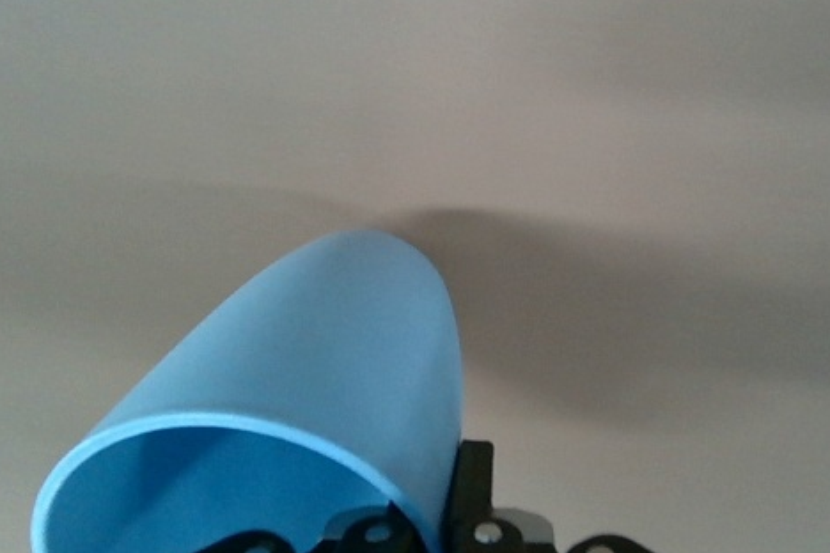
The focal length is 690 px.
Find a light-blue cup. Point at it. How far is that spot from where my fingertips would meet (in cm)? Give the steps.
Where the fingertips would meet: at (454, 482), depth ~ 16.4 cm
Light-blue cup: at (307, 406), depth ~ 11.9 cm
Ahead = object depth - fingertip depth = 11.9 - 16.4 = -4.5 cm
Right of the fingertips ~ -2.2 cm
Down from the fingertips ~ -3.0 cm
Straight-line distance = sqrt(ahead**2 + right**2 + down**2) = sqrt((-4.5)**2 + (-2.2)**2 + (-3.0)**2) = 5.8 cm
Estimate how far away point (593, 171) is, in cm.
22.0
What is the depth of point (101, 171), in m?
0.252
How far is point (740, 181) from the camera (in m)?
0.213
